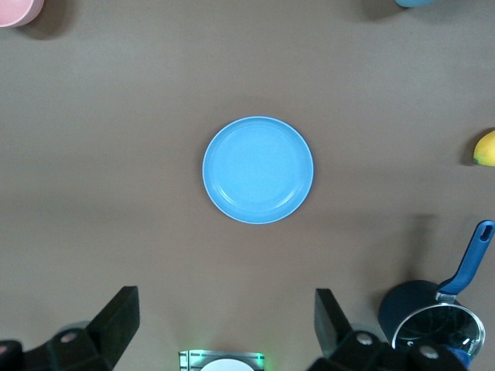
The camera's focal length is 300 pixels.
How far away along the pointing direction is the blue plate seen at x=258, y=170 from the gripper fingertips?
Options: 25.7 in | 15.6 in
15.6 in
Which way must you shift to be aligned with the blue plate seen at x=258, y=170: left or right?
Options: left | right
right
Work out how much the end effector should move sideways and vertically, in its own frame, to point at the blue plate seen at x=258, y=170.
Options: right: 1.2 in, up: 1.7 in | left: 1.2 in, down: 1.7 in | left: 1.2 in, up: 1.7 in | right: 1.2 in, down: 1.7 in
right: 1.2 in, up: 1.7 in
